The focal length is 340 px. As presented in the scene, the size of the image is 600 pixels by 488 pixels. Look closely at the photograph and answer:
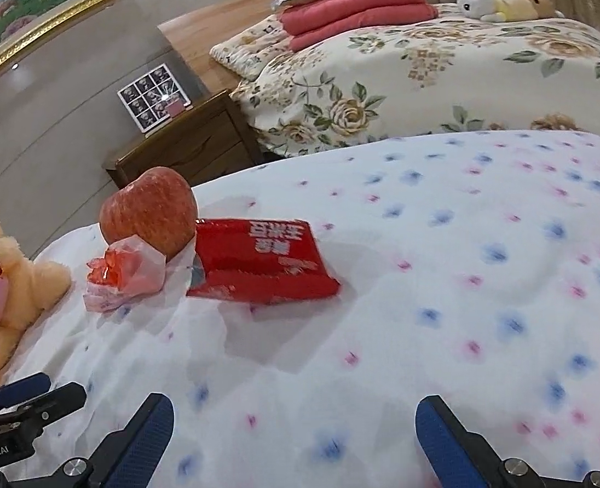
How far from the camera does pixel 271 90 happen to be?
1153 millimetres

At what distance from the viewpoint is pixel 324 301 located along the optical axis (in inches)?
7.05

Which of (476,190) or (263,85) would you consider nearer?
(476,190)

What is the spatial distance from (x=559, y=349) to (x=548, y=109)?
69.1cm

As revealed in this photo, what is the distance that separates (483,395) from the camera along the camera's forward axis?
0.349 feet

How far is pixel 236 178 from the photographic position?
366 millimetres

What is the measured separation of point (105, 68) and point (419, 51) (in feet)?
4.246

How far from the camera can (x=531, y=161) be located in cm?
20.3

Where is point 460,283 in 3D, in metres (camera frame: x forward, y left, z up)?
(0.152, -0.079, -0.017)

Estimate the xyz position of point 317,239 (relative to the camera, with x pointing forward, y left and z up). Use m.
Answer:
(0.224, -0.012, 0.003)

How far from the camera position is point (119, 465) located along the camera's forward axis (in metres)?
0.062

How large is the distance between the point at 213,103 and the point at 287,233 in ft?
3.973

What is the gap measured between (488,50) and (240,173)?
67.5 cm

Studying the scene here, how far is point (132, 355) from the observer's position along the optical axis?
0.206 meters

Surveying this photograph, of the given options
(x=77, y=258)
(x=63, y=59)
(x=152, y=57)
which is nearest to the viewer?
(x=77, y=258)

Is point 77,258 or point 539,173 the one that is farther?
point 77,258

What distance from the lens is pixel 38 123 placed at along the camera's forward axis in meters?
1.081

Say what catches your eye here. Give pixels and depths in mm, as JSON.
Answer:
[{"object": "bedspread", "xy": [477, 313], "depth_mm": 136}]
